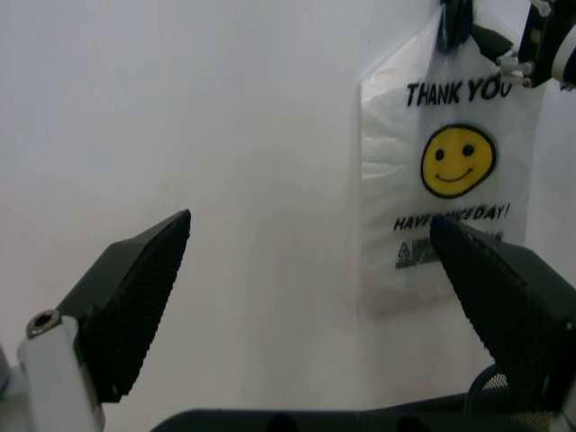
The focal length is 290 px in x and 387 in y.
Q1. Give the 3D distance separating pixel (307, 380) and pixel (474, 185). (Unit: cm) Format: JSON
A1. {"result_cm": 37.8}

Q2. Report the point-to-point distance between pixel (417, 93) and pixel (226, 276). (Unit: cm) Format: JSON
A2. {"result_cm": 36.0}

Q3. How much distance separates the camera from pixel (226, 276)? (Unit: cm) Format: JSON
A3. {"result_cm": 48.1}

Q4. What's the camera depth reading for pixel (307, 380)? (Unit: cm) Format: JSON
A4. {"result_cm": 53.3}

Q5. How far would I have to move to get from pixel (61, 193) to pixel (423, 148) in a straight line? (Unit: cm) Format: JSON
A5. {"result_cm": 54.6}

